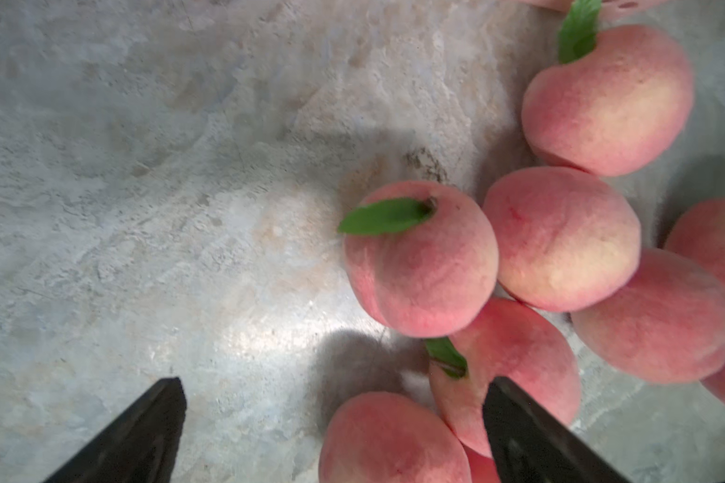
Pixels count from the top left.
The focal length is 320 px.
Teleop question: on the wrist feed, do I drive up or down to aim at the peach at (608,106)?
up
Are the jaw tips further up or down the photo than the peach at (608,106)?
down
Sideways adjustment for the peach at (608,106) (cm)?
right: 13.4 centimeters
